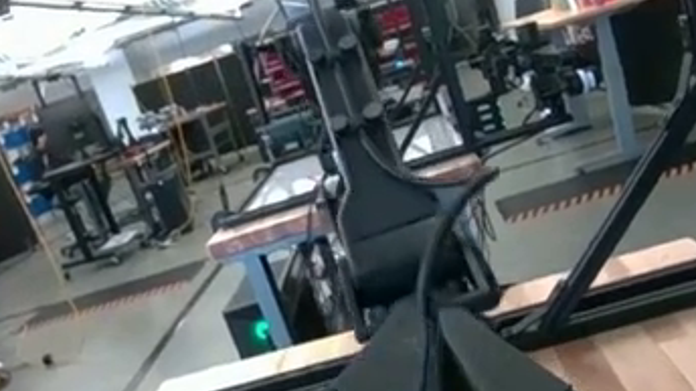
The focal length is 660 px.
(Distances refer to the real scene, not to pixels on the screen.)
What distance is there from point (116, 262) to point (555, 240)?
157.02 inches

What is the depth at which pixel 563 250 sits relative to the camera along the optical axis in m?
2.963

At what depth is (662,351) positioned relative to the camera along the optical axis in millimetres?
625

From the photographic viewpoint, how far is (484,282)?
36.6 centimetres

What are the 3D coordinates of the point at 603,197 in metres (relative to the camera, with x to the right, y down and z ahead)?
(1.380, 0.012, 3.477)

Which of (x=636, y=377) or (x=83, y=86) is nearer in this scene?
(x=636, y=377)

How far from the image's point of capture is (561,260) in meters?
2.872

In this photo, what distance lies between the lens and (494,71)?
230.5cm

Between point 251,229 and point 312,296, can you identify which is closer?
point 251,229

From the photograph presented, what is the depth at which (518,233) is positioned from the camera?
10.986ft

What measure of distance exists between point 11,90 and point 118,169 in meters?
1.006

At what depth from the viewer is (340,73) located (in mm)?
457

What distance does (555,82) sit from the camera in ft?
5.555

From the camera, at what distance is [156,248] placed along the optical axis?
5.743 meters

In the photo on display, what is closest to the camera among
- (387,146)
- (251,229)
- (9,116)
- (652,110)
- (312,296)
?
(387,146)

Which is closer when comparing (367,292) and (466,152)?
(367,292)

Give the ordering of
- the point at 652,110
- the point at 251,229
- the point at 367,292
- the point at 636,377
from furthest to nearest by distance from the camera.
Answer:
the point at 652,110 > the point at 251,229 > the point at 636,377 > the point at 367,292

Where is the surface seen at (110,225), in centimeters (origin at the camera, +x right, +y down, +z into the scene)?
(-209.2, 27.4, 586.2)

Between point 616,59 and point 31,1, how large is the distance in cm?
412.4

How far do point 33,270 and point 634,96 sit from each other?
17.125 feet

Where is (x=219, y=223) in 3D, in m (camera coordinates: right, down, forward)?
(-0.375, 0.085, 1.943)

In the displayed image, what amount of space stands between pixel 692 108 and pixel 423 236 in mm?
408

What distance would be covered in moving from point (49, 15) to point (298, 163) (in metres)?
3.608
